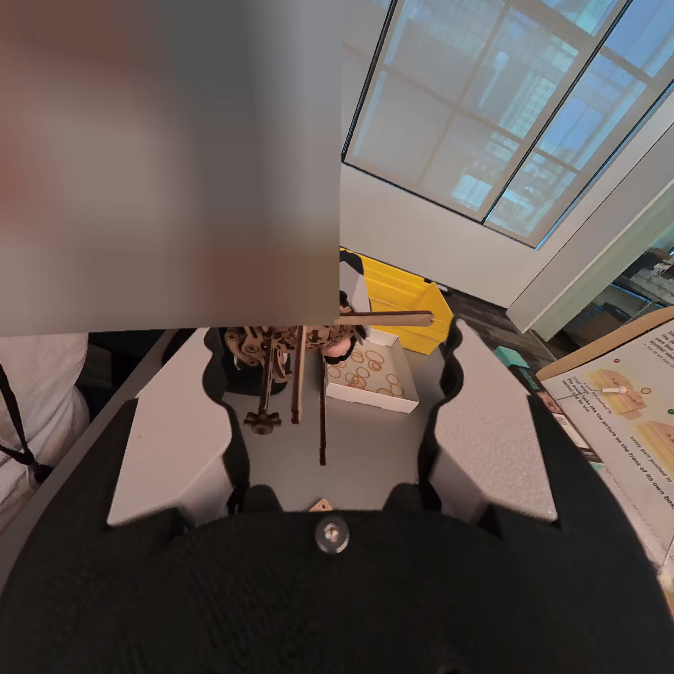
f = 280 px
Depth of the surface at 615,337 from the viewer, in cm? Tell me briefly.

In this image, the depth of the surface at 615,337 is roughly 41.7 cm.

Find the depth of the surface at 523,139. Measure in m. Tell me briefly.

The surface at 523,139 lies at roughly 2.484 m from the camera.

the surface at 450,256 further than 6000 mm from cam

no

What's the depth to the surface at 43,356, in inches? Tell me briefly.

The camera sees the surface at 43,356 at a depth of 10.8 in.

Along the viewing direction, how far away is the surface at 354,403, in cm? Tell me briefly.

From the viewpoint of this photo, the surface at 354,403 is 48.2 cm away.

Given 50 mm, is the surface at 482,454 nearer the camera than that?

no

